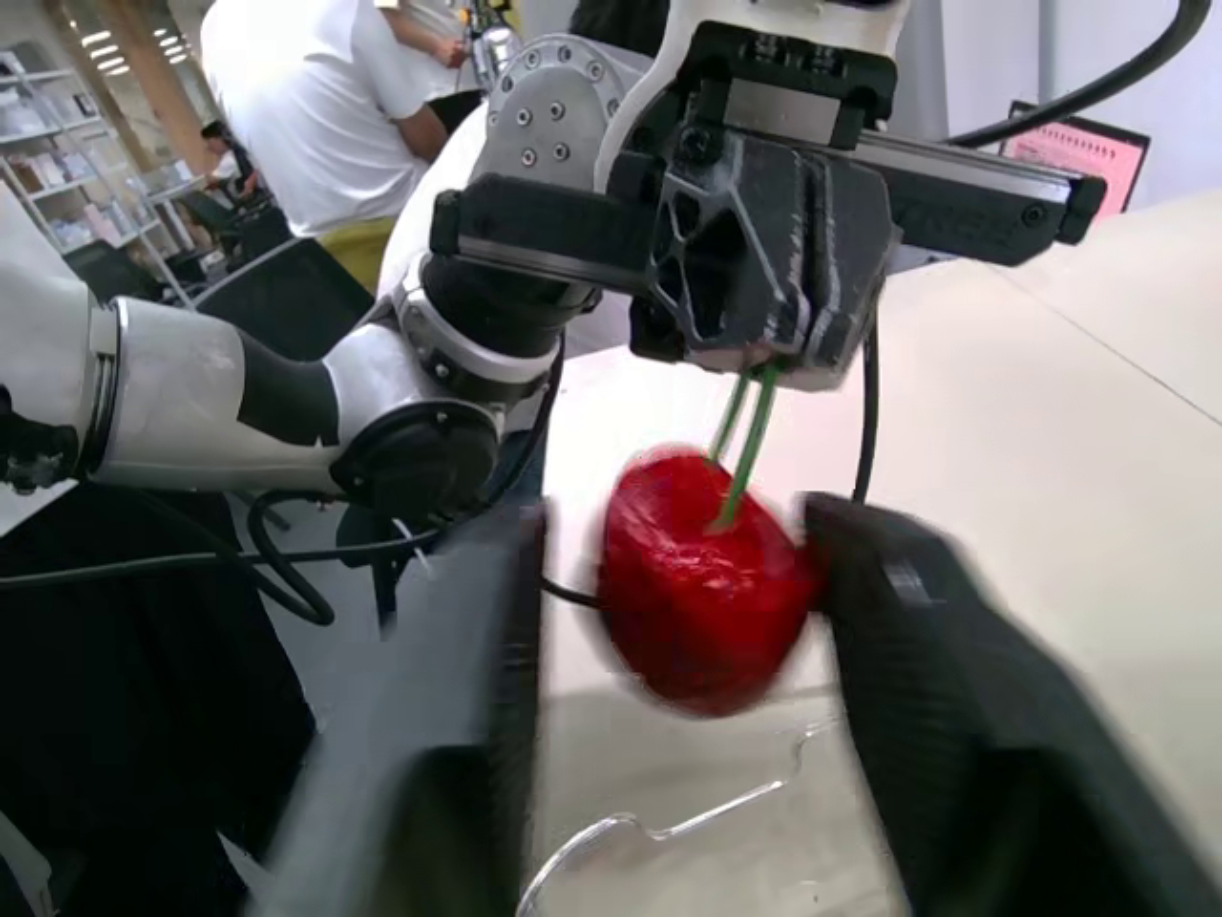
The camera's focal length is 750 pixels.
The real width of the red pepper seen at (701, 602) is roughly 0.028 m.
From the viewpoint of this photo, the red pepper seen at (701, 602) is 0.083 m away.
